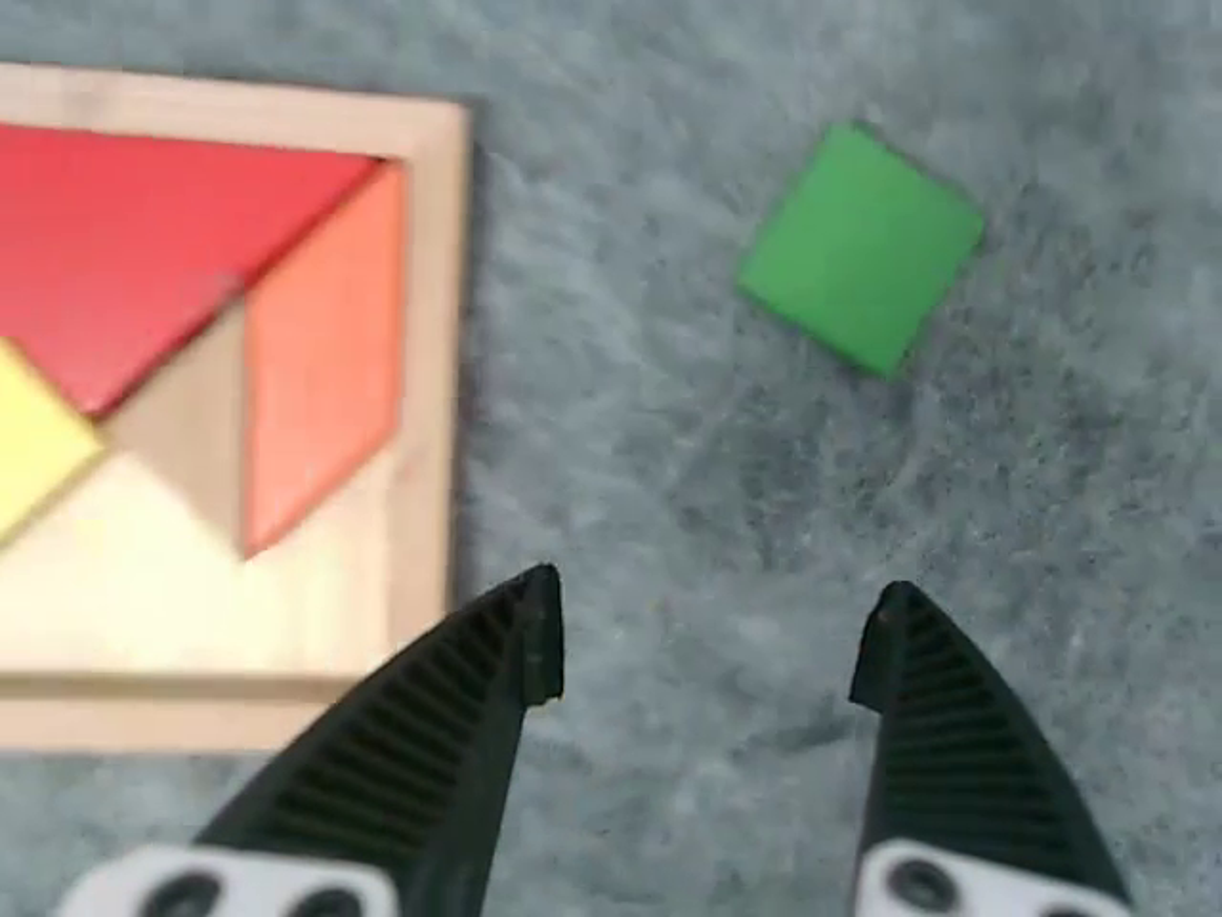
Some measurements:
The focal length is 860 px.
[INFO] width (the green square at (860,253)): 3.6 cm
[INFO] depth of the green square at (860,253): 16.5 cm
